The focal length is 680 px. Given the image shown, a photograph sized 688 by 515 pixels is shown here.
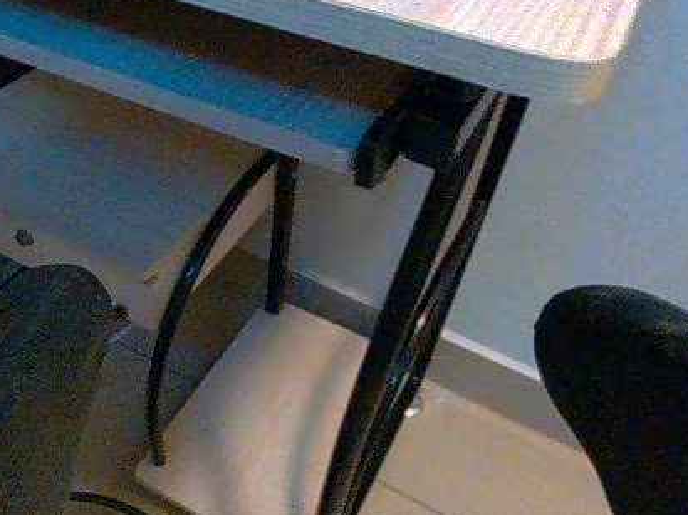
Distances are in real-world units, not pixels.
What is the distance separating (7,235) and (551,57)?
0.593 metres

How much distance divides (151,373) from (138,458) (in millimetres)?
237

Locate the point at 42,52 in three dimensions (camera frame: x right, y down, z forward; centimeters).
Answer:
(-13.3, -9.0, 28.4)

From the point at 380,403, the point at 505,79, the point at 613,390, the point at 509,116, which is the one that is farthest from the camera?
the point at 509,116

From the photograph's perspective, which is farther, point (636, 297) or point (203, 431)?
point (203, 431)

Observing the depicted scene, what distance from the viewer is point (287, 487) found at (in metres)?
0.782

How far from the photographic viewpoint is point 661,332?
81mm

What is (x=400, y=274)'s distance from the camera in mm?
395

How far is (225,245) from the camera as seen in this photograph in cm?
70.2

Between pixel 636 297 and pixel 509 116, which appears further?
pixel 509 116

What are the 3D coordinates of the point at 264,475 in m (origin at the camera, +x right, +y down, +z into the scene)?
(-0.095, 0.256, 0.787)

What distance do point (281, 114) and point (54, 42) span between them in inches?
4.41

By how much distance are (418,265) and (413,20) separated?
20.4cm

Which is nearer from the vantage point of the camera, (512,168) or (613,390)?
(613,390)

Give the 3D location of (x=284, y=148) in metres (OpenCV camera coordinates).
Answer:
(-0.024, -0.042, 0.263)

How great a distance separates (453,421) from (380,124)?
0.743 metres

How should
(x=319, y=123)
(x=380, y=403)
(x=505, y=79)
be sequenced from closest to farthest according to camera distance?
(x=505, y=79) → (x=319, y=123) → (x=380, y=403)

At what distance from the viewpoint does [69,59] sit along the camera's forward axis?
280mm

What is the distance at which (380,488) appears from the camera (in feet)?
2.833

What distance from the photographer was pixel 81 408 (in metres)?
0.086

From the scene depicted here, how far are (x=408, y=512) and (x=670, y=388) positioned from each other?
82.6cm

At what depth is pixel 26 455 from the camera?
0.218 feet

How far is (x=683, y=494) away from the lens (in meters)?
0.076
